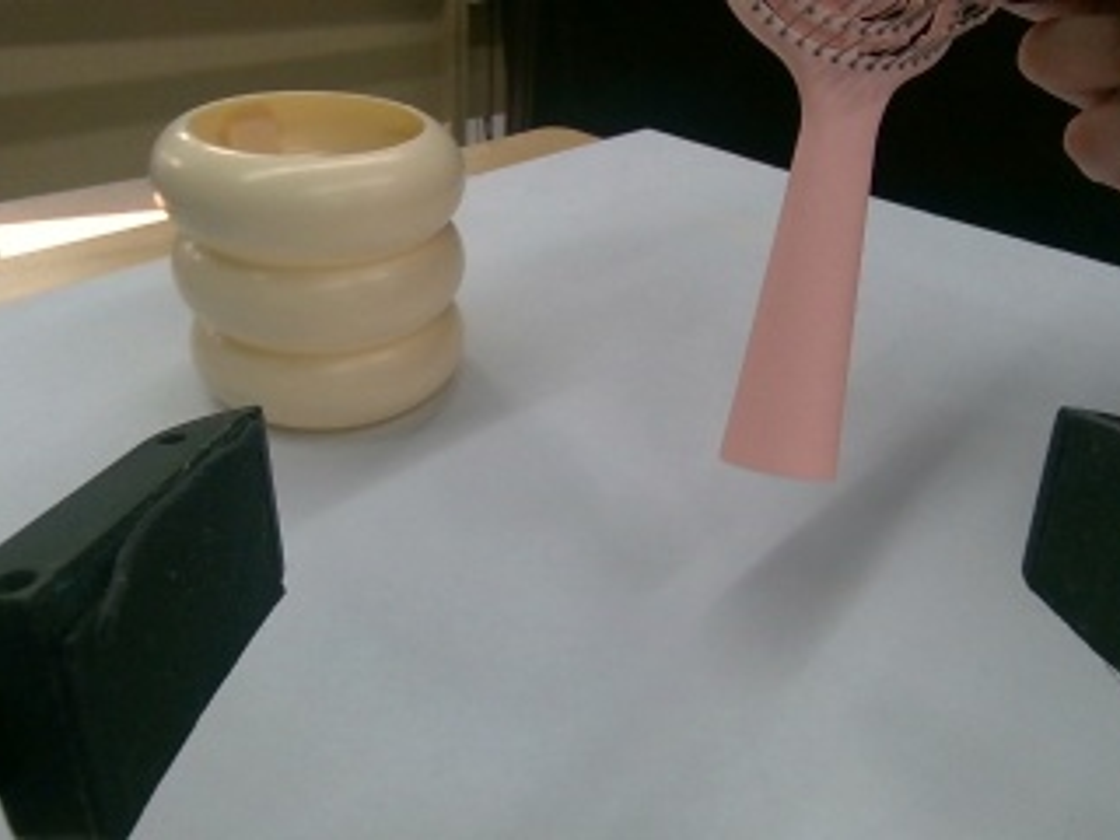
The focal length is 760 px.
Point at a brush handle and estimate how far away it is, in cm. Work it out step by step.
Position in the image: (785, 428)
Edges: (777, 471), (842, 80)
Span in pixels = √((842 - 777)² + (471 - 80)²) = 396 px
True span ≈ 10.1 cm
Depth = focal length · true span / span in pixels = 760 · 10.1 / 396 = 19.4 cm
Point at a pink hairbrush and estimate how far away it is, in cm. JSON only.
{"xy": [855, 43], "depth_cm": 19.1}
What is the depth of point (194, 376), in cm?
30.5
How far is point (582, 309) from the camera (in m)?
0.377
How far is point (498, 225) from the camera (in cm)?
45.7
